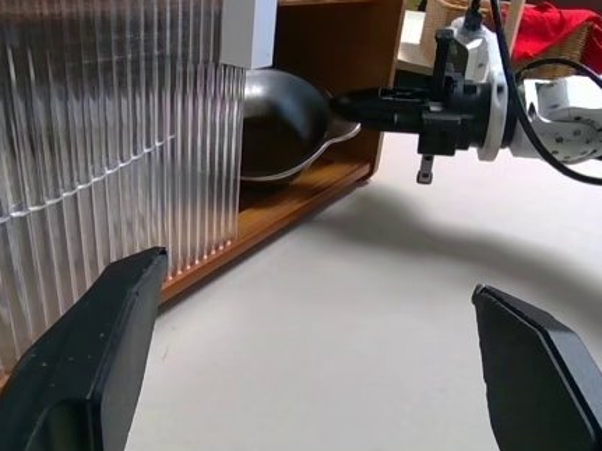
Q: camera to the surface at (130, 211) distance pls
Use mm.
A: 265
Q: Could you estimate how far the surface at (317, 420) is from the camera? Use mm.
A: 255
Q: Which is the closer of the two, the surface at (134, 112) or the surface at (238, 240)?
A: surface at (134, 112)
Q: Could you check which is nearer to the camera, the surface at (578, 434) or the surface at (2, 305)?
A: surface at (578, 434)
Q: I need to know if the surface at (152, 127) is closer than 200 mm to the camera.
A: Nope.
